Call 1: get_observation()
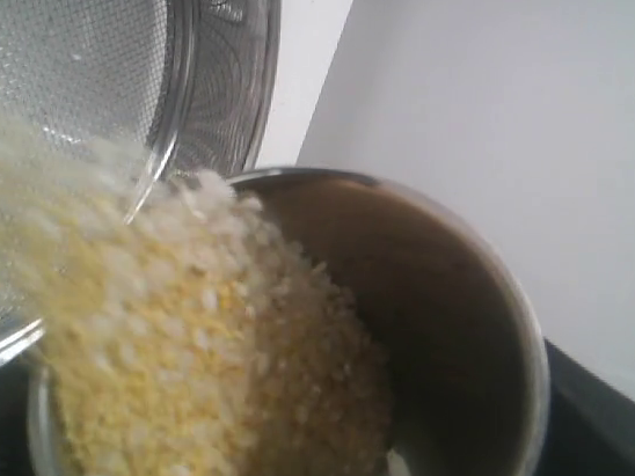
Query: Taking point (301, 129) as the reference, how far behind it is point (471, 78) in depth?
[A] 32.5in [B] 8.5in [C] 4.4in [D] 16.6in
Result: D
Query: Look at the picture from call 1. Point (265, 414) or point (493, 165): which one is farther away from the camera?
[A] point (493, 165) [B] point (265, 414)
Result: A
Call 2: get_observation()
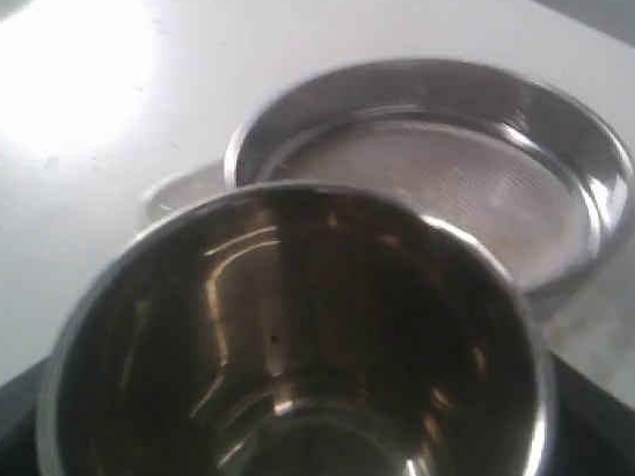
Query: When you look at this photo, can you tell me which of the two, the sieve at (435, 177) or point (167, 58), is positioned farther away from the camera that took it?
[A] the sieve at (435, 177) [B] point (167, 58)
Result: B
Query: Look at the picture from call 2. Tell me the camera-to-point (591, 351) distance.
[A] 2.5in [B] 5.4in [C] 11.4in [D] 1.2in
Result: C
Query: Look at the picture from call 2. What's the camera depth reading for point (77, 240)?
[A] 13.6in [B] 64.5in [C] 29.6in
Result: A
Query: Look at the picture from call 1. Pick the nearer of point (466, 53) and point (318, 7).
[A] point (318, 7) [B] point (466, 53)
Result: A
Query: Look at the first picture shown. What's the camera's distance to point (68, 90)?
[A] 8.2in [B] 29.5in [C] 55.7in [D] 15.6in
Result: A
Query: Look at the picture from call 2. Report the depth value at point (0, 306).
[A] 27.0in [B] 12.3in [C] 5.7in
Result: B
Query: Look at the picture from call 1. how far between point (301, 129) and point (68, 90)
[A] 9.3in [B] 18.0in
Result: A
